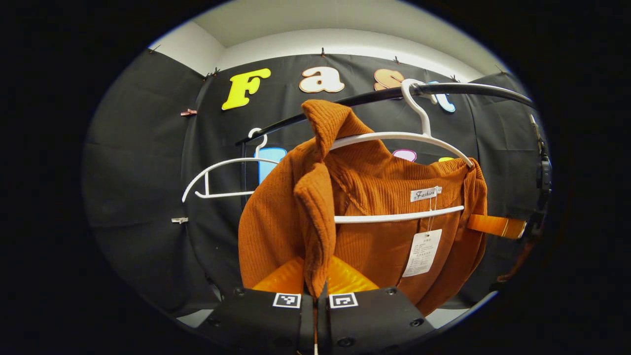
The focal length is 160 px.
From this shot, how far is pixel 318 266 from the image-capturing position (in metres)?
0.09

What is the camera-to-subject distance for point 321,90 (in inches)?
27.17

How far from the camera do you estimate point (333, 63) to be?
2.229ft

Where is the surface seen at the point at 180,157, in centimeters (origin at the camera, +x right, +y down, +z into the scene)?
(-77.0, -15.3, 65.6)

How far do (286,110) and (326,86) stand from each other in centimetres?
26.5

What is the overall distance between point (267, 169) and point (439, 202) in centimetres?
67.9

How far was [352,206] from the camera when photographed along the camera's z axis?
162 millimetres

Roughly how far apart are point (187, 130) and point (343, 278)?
1071 millimetres

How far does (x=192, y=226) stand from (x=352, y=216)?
3.165ft

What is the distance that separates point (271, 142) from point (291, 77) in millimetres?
450

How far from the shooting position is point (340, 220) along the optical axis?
0.15 meters

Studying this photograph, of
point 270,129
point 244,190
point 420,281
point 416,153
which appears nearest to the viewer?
point 420,281

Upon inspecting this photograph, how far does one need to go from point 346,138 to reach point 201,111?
102.9 cm

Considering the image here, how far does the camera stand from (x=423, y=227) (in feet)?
0.56

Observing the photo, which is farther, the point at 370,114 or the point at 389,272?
the point at 370,114

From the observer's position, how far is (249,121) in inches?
27.94

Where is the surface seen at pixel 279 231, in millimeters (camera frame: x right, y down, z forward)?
(-28, 48, 122)

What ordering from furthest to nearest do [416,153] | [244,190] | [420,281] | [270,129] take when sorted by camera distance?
[416,153]
[244,190]
[270,129]
[420,281]

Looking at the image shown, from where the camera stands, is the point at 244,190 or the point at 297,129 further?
the point at 297,129

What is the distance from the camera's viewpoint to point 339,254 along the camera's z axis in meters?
0.16

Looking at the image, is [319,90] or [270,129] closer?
[270,129]

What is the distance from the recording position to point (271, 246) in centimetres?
11.9

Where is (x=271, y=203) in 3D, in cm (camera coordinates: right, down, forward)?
(-3.5, 2.2, 12.6)
